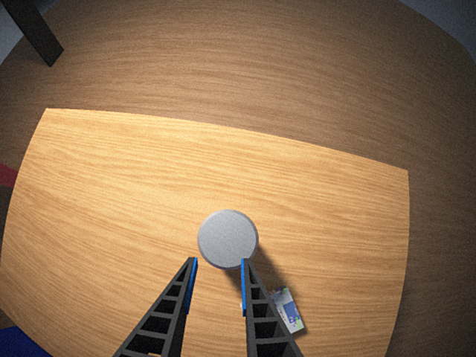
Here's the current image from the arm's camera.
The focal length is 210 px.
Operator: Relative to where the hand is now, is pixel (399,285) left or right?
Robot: Right, that's it.
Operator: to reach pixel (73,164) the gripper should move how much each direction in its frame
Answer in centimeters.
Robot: 35.4 cm to the left, 1.1 cm up and 25.8 cm forward in the gripper frame.
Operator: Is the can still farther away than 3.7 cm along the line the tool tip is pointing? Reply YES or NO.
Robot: YES.
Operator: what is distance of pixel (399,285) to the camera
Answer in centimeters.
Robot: It's roughly 31.8 cm from the lens.
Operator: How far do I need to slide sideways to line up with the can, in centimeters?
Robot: For the can: 0.2 cm to the right.
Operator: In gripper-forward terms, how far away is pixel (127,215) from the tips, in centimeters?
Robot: That'd be 19.9 cm.
